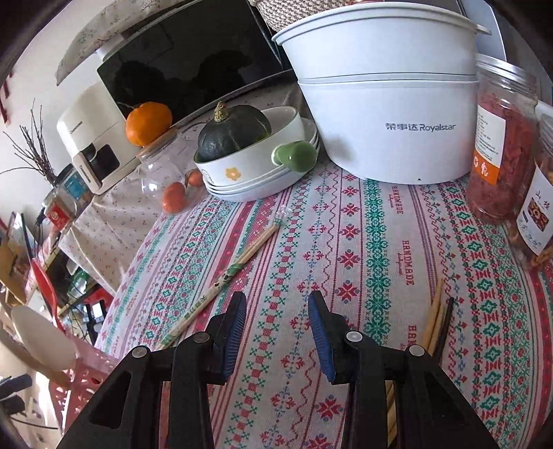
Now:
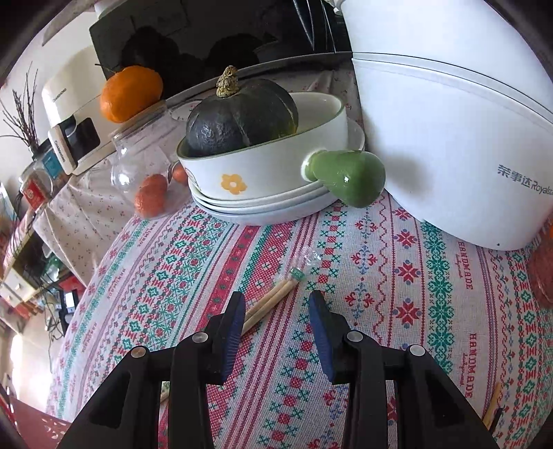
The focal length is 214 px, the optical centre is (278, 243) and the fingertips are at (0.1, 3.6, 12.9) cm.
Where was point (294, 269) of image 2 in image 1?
[276, 219]
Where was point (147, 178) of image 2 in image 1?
[169, 186]
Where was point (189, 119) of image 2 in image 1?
[199, 139]
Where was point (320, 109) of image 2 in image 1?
[283, 117]
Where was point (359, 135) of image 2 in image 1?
[312, 127]
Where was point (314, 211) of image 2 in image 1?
[287, 185]
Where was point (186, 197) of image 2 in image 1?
[201, 195]
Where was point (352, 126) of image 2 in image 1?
[307, 122]
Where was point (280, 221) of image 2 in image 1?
[268, 195]
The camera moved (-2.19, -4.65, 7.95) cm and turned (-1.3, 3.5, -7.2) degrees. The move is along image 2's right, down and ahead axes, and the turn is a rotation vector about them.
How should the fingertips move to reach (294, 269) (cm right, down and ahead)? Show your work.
Same point in image 1: (276, 219)
Lens distortion: small
Corrected for the turn = (276, 219) rotated by (1.3, -3.5, 7.2) degrees = (266, 213)
Parallax in y = 213 - 269 = -56 px
Pixels from centre = 213 - 243 = -30 px
Depth = (focal length × move down - pixels from centre × move ahead) / parallax = (214 × (-4.65) - (-30) × 7.95) / (-56) = (-995.1 - (-238.5)) / (-56) = -756.6 / (-56) = 13.5 cm
Right of the camera = (x - centre x) × depth / focal length = (294 - 278) × 13.5 / 214 = 1.0 cm
Down from the camera = (y - centre y) × depth / focal length = (269 - 243) × 13.5 / 214 = 1.6 cm
From the fingertips = (right, down, depth) - fingertips = (1.0, 1.6, 13.5) - (0.1, 3.6, 12.9) = (0.9, -2.0, 0.6) cm
Would the fingertips close on that exact spot? maybe
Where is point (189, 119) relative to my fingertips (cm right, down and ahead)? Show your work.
Same point in image 1: (199, 139)
Lens distortion: too large to triangulate
Depth by eye ≈ 13.9 cm
Right of the camera ≈ -7.0 cm
Down from the camera ≈ -9.9 cm
From the fingertips = (right, down, depth) - fingertips = (-7.0, -9.9, 13.9) - (0.1, 3.6, 12.9) = (-7.1, -13.5, 1.0) cm
Would the fingertips close on that exact spot? no
